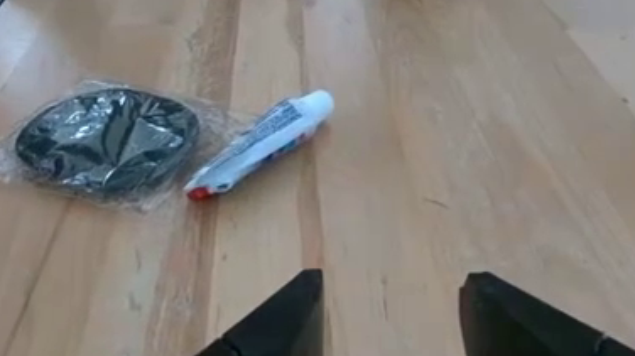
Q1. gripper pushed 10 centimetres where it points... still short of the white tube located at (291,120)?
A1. Yes

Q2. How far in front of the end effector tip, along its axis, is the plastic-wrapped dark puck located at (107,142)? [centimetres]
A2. 16.7

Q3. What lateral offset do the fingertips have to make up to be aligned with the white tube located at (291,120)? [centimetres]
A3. left 3.3

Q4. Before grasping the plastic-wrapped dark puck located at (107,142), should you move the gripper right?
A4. No

